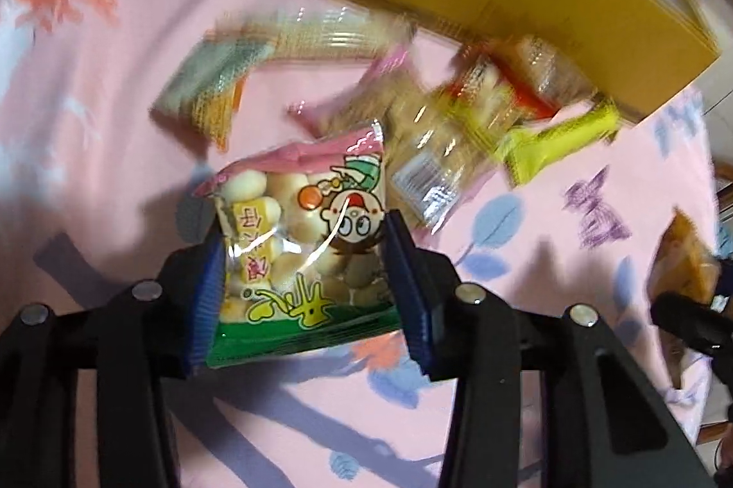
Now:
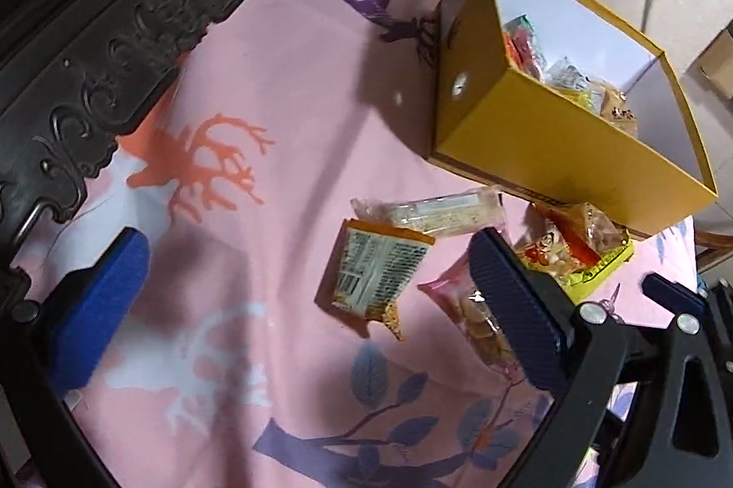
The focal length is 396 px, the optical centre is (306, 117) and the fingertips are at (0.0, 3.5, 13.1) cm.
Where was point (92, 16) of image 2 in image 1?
out of view
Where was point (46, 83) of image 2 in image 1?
out of view
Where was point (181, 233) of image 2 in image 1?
[36, 46]
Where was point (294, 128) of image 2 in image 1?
out of view
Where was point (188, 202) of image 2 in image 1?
[47, 19]
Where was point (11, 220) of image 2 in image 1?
out of view
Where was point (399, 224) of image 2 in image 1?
[253, 29]
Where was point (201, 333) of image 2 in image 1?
[17, 131]
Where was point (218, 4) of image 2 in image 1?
out of view
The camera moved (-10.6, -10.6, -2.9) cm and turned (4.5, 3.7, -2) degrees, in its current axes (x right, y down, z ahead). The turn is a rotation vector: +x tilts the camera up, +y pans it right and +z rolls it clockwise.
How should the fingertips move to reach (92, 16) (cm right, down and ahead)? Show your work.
In image 1: out of view, so can't triangulate
Depth by eye ~ 18.7 cm
Right of the camera ~ -11.6 cm
Down from the camera ~ -5.5 cm
Offset = (right, down, depth) - fingertips = (-11.6, -5.5, 18.7) - (0.0, 3.5, 13.1) = (-11.6, -9.0, 5.6) cm
Between the fingers? no
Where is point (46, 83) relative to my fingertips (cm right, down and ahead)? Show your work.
In image 1: out of view, so can't triangulate
Depth by eye ~ 16.5 cm
Right of the camera ~ -12.9 cm
Down from the camera ~ -1.7 cm
Offset = (right, down, depth) - fingertips = (-12.9, -1.7, 16.5) - (0.0, 3.5, 13.1) = (-12.9, -5.2, 3.4) cm
Between the fingers? no
